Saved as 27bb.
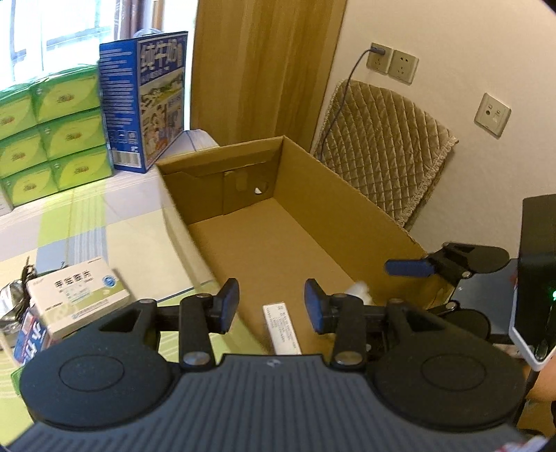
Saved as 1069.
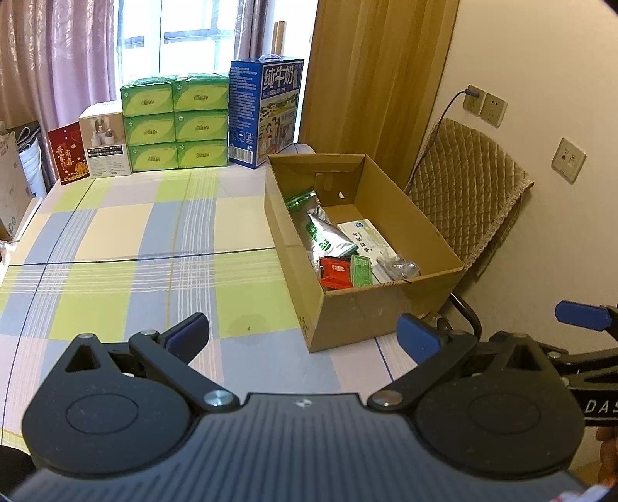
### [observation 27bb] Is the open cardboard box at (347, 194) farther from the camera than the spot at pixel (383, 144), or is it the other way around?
spot at pixel (383, 144)

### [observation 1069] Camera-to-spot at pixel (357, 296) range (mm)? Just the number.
310

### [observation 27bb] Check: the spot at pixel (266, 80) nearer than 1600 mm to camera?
yes

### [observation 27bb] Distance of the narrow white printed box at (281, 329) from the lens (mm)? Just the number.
267

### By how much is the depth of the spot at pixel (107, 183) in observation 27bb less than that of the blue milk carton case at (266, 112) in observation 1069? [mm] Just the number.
208

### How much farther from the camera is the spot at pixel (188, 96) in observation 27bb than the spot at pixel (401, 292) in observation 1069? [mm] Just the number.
262

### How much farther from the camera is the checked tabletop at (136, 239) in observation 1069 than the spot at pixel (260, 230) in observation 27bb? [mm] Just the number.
65

